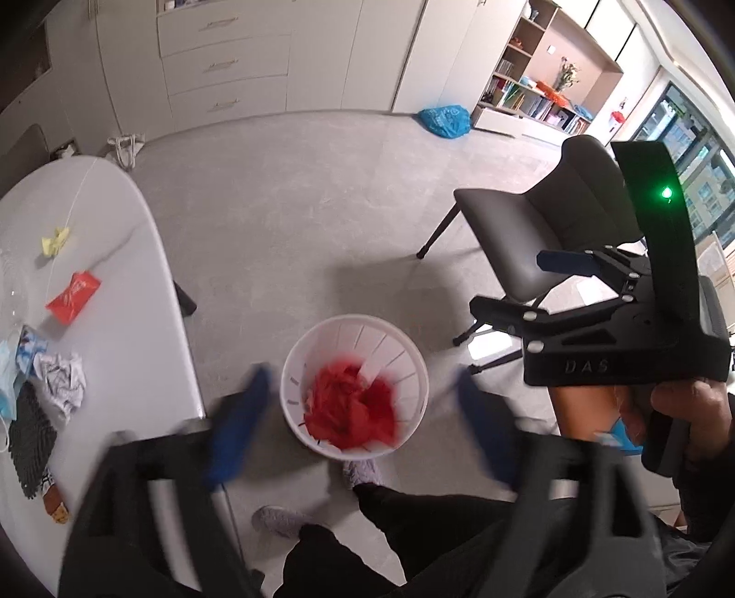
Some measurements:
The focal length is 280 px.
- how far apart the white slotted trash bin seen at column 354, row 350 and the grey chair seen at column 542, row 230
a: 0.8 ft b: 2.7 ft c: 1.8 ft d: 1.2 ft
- b
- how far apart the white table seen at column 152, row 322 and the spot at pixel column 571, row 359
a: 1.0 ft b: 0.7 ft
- a
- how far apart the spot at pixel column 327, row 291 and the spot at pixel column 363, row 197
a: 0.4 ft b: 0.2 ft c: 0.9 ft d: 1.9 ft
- d
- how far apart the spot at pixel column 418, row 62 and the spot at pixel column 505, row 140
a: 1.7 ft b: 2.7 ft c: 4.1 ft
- c
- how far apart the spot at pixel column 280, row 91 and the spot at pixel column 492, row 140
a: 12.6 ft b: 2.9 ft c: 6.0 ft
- c
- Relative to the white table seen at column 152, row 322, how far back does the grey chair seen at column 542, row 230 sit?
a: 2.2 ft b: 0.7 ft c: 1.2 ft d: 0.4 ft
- a
